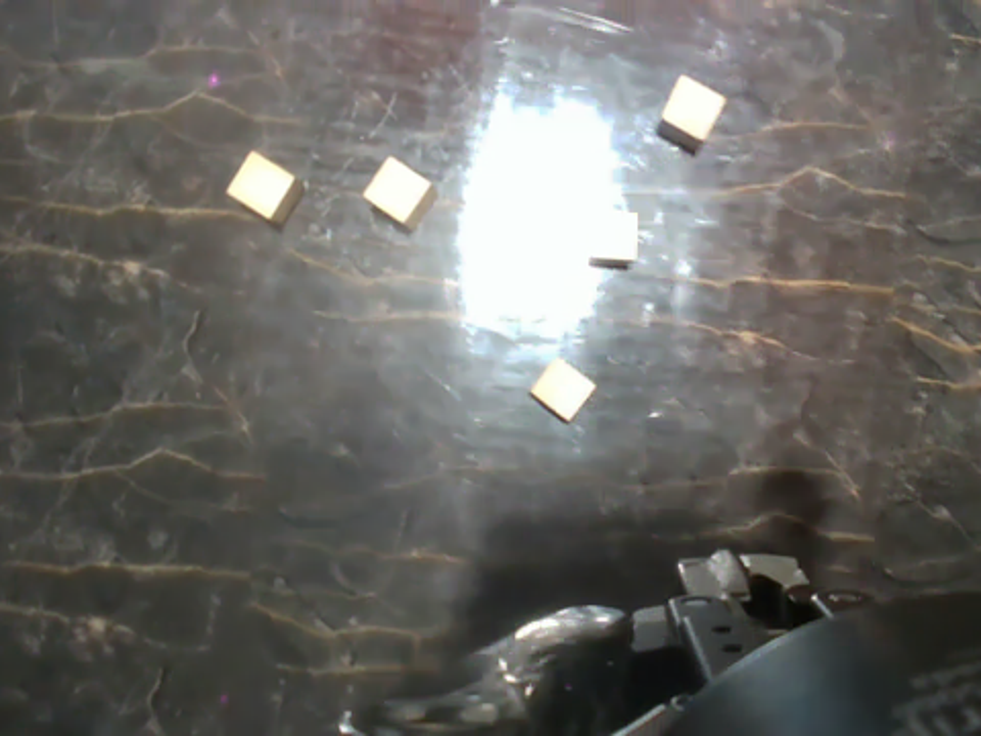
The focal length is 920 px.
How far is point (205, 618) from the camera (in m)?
0.385
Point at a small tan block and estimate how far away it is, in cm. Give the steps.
Pixel: (561, 389)
Endpoints: (541, 374), (582, 404)
Span in pixels = sqrt((582 - 541)^2 + (404 - 374)^2) = 51 px
Real span ≈ 2.1 cm
Distance from the camera = focal length * real span / span in pixels = 920 * 2.1 / 51 = 37.9 cm
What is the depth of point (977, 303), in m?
0.400
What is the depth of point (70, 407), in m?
0.382
